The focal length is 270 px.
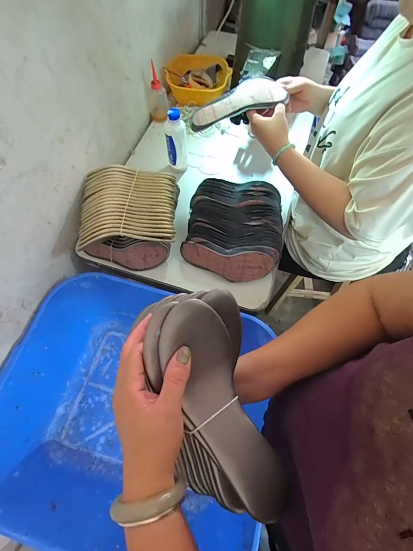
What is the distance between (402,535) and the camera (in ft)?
0.516

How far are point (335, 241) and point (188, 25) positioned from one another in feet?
3.270

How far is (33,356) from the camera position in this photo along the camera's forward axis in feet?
2.100

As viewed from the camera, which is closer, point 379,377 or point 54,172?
point 379,377

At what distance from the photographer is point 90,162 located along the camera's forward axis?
0.704 m

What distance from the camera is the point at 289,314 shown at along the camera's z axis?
1425 mm

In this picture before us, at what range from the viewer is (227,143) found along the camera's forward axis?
91.4 cm

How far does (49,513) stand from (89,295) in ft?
1.500

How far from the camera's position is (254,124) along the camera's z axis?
596mm

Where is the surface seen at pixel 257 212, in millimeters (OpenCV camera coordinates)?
(128, -158, 676)

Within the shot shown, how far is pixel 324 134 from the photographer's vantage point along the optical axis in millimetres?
594

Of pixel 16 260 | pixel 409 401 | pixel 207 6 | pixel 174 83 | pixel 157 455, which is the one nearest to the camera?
pixel 409 401

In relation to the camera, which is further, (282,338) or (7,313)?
(7,313)

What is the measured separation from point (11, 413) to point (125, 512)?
1.709 ft

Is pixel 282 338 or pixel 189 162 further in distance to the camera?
pixel 189 162

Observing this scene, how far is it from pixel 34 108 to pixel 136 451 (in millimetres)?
608

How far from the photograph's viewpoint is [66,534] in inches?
20.04

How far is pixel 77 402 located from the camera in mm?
723

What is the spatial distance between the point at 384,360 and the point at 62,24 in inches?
29.96

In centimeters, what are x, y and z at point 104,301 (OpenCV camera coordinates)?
(-27.9, 7.1, 74.4)

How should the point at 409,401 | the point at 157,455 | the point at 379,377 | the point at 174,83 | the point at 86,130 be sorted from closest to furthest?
the point at 409,401 < the point at 379,377 < the point at 157,455 < the point at 86,130 < the point at 174,83

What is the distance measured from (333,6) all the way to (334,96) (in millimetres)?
747

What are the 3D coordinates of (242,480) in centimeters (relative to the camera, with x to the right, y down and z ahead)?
(3.5, 20.0, 26.4)
